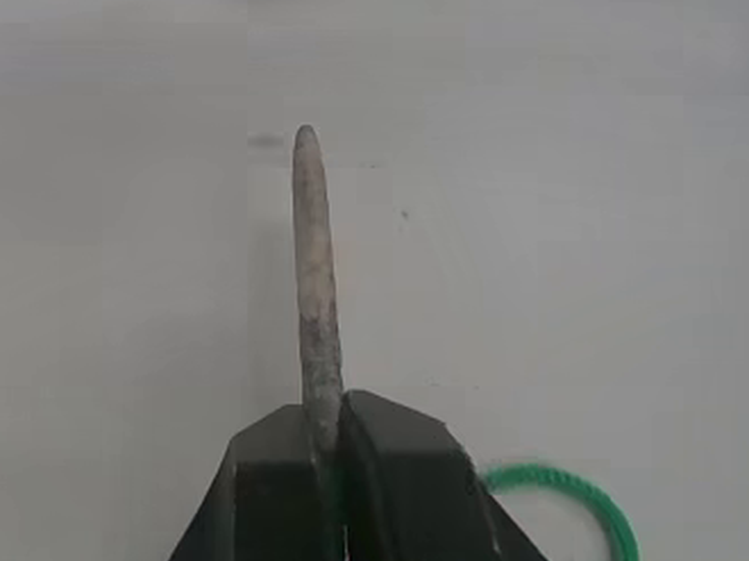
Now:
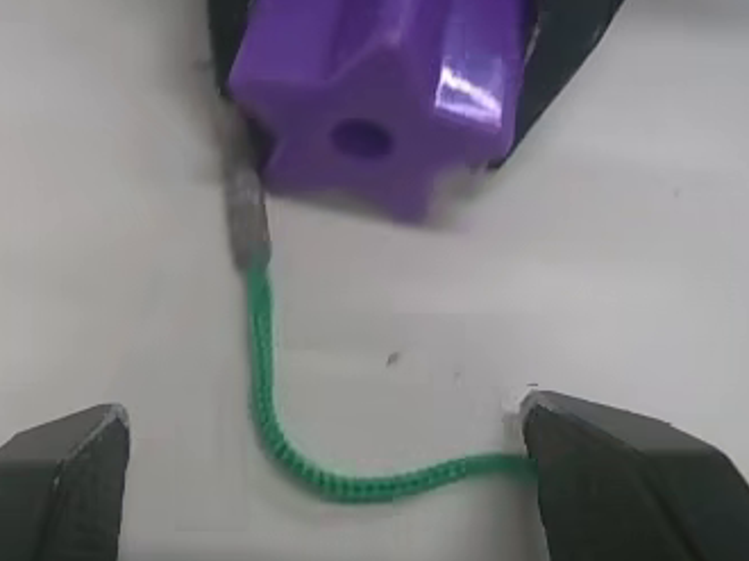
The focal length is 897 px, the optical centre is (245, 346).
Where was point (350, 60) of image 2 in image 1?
moved
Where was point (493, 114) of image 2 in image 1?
moved
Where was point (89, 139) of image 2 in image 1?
[164, 204]
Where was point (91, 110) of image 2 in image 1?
[166, 181]
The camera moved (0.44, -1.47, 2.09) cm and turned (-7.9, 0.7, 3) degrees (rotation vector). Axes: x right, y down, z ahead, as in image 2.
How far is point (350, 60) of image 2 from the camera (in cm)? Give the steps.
Match in image 1: it moved, so can't triangulate
Depth by eye ≈ 9.7 cm
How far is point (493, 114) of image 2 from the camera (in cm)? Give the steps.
Match in image 1: it moved, so can't triangulate
Depth by eye ≈ 9.9 cm
